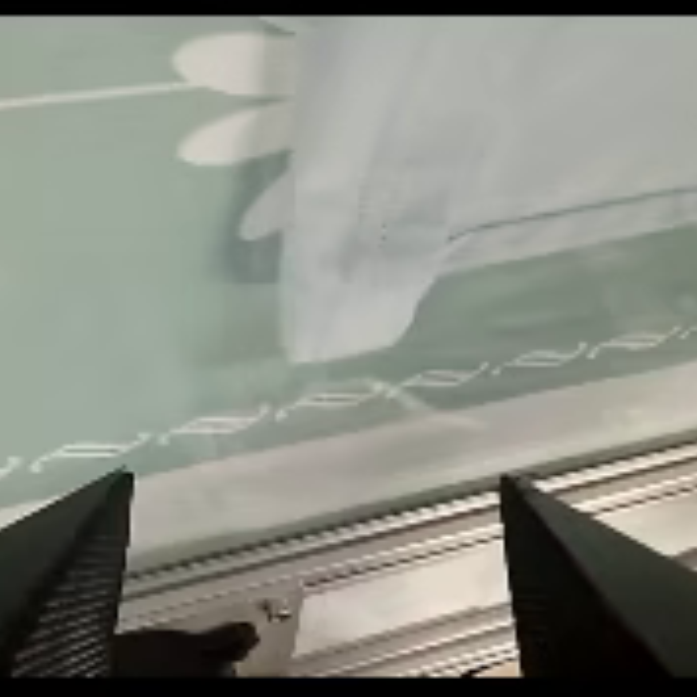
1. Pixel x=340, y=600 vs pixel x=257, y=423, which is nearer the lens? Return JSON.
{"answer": "pixel x=257, y=423"}
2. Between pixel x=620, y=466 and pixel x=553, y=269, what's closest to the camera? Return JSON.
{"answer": "pixel x=553, y=269"}
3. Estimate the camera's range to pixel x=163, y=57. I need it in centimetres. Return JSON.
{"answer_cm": 18.7}
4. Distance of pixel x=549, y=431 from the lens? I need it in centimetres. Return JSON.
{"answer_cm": 35.6}
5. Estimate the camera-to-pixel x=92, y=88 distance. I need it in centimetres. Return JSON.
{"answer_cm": 18.7}
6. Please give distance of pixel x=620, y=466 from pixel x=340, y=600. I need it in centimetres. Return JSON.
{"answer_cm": 13.1}
